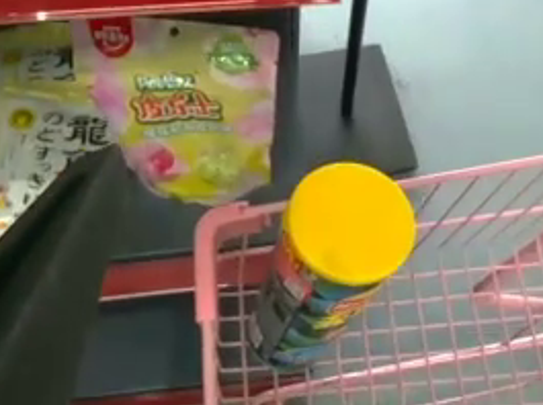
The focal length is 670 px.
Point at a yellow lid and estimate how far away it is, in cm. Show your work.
Position in the image: (347, 211)
Edges: (289, 203), (413, 245)
Size in the image = √((413 - 289)² + (245 - 203)²) = 131 px
Physical size ≈ 6.6 cm
Depth = focal length × physical size / size in the image = 670 × 6.6 / 131 = 33.8 cm
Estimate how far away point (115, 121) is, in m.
0.582
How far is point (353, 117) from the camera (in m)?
1.257
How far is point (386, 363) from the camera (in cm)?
106.7
